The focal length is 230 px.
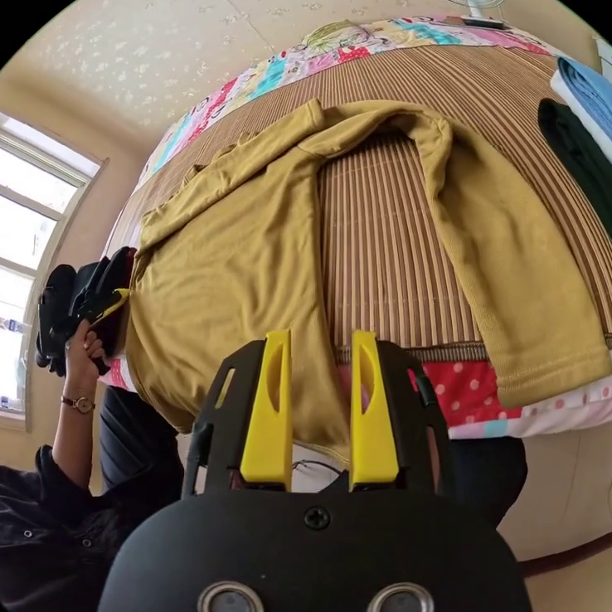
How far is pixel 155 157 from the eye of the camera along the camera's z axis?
111.6 cm

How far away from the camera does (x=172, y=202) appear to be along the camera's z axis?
49.9 centimetres

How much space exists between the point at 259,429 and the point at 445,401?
16.4cm

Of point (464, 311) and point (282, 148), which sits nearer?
point (464, 311)

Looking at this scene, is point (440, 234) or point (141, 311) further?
point (141, 311)

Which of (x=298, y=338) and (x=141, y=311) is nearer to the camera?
(x=298, y=338)

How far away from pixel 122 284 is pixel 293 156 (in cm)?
55.3

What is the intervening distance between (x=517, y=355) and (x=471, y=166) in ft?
0.653

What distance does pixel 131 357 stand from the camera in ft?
1.315

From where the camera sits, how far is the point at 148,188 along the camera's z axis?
876 millimetres

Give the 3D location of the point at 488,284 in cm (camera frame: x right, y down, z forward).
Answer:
(14.8, -2.2, 15.6)

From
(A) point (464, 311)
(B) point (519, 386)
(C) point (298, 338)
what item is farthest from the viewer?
(C) point (298, 338)

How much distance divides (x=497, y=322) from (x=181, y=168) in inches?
36.77

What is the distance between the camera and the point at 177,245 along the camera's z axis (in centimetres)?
43.3

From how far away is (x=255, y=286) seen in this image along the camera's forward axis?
0.280 m

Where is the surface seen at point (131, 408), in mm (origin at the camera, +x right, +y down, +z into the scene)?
(-473, 253, 480)

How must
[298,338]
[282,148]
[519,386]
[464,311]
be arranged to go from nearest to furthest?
[519,386] → [464,311] → [298,338] → [282,148]

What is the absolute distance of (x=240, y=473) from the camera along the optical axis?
55 millimetres

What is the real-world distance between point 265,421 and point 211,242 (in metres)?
0.372

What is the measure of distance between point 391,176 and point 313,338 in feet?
0.709

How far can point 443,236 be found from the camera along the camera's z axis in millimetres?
178

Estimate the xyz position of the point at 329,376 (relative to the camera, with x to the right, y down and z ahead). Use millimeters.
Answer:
(21, 62, 199)

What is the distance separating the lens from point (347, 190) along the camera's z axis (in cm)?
27.7
